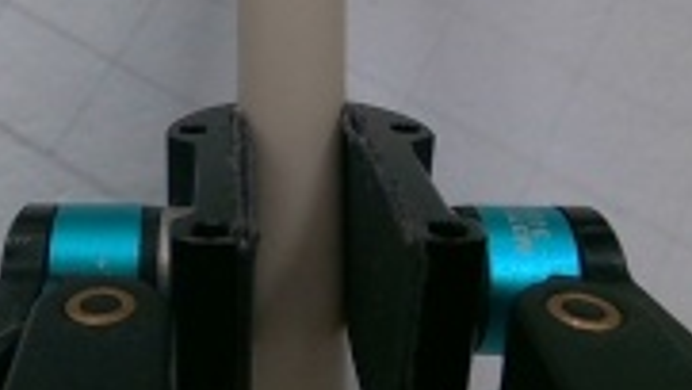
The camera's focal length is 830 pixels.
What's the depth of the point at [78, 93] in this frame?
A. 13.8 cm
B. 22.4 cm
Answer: A. 13.8 cm
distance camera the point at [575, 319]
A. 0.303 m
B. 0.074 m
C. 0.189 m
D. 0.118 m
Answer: B. 0.074 m
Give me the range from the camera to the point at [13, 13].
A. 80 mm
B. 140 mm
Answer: B. 140 mm
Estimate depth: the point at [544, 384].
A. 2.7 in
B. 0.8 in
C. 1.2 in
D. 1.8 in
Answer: A. 2.7 in
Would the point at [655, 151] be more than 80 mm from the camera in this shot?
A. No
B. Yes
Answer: B. Yes
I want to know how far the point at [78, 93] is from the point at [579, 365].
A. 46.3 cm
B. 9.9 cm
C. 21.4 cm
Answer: B. 9.9 cm
